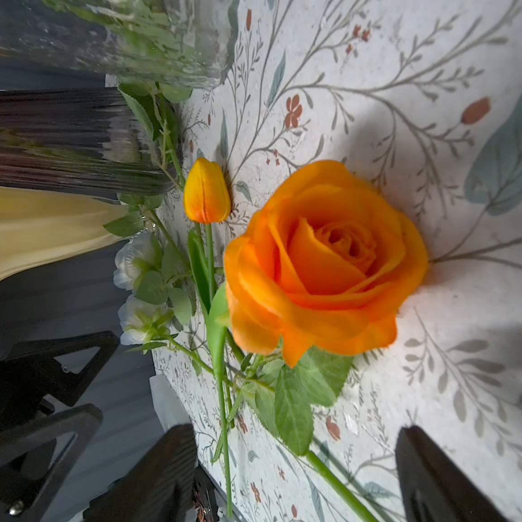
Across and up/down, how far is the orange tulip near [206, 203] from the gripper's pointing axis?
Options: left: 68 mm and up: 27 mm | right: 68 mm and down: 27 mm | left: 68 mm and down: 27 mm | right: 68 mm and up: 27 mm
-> left: 68 mm and up: 27 mm
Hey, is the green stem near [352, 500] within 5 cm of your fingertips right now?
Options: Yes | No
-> No
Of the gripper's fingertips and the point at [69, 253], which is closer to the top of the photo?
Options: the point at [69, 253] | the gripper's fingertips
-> the point at [69, 253]
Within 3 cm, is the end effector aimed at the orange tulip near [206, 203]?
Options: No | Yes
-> No
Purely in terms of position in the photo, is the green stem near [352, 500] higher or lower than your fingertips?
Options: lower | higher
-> lower
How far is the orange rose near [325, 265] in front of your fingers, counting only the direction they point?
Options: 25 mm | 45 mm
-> 25 mm
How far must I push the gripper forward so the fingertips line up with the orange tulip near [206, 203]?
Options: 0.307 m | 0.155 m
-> 0.155 m
